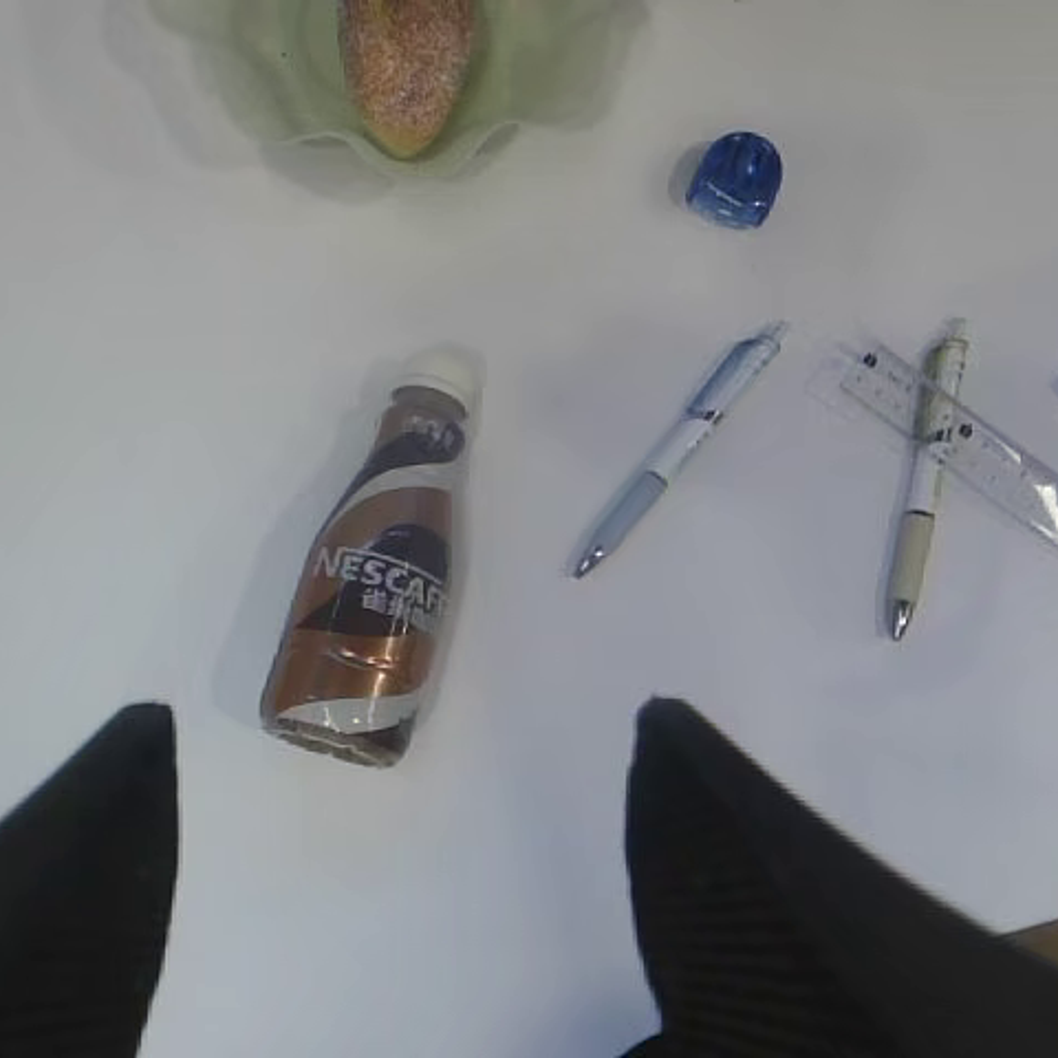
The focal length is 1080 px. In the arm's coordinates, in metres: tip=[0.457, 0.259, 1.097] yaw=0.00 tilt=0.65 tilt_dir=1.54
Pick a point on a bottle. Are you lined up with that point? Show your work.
Bottle: pixel (375, 580)
Going straight down, the gripper lands at: (372, 798)
Gap right in the picture ≈ 0.000 m
Gap up in the picture ≈ 0.076 m
Picture right, in the arm's axes = (cos(yaw), sin(yaw)) = (cos(0.00), sin(0.00)) = (1.000, 0.000)
Picture up, in the arm's axes = (-sin(yaw), cos(yaw)) = (0.000, 1.000)
Move = gap right * picture right + gap up * picture up = 0.000 * (1.000, 0.000) + 0.076 * (0.000, 1.000) = (0.000, 0.076) m
Target = tip + move = (0.457, 0.259) + (0.000, 0.076) = (0.457, 0.335) m
Length of the move = sqrt(0.000^2 + 0.076^2) = 0.076 m
Lined up (within 0.02 m)? 0.076 >= 0.02, so no
